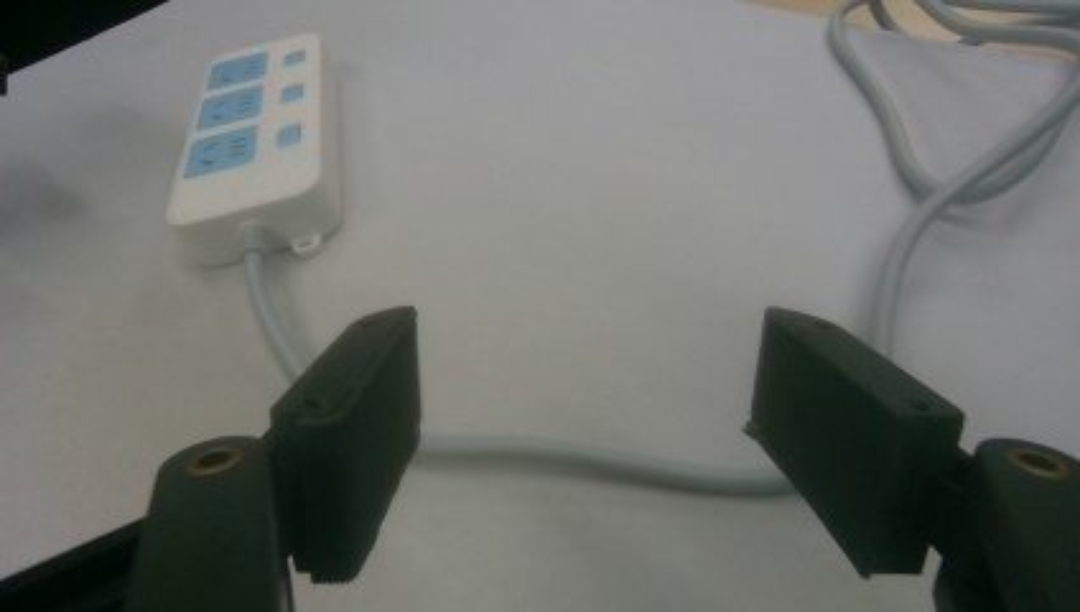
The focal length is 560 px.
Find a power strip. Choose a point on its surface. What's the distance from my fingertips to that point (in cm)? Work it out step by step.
Where the fingertips would meet: at (582, 338), depth ≈ 11.2 cm
Power strip: at (261, 161), depth ≈ 26.0 cm
Forward = object depth - fingertip depth = 26.0 - 11.2 = 14.8 cm
Right of the fingertips ≈ -14.0 cm
Down from the fingertips ≈ -7.4 cm
Distance = √(forward² + right² + down²) = √(14.8² + (-14.0)² + (-7.4)²) = 21.7 cm
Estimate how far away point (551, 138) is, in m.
0.29
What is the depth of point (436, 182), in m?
0.28
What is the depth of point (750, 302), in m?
0.21
